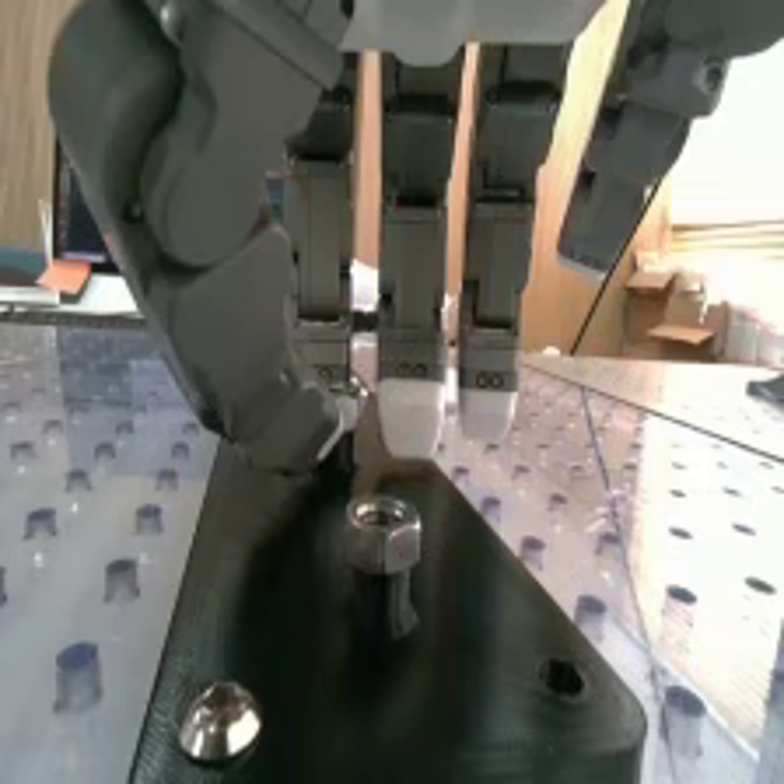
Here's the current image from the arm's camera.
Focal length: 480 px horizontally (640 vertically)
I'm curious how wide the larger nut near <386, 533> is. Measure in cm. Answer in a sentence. For the larger nut near <386, 533>, the width is 1.1 cm.
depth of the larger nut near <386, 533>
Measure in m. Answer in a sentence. Relative to the camera, the larger nut near <386, 533> sits at a depth of 0.076 m.
